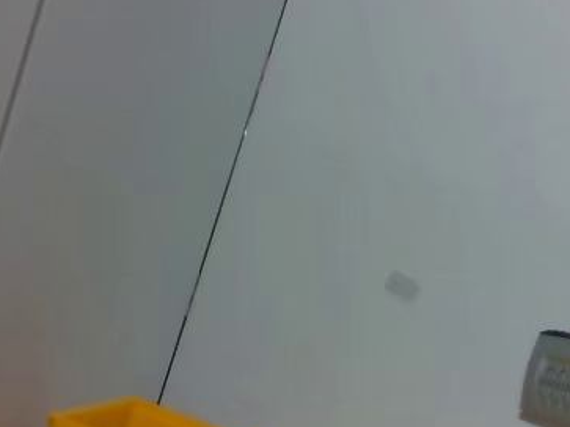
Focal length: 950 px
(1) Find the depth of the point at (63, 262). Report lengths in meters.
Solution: 0.68 meters
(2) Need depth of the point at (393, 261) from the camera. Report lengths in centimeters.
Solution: 90 centimeters
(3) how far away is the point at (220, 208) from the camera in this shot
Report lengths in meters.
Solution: 0.95 meters
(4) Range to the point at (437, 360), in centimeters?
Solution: 88 centimeters
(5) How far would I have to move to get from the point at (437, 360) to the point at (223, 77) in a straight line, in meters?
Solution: 0.32 meters
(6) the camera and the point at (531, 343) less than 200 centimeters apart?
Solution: yes
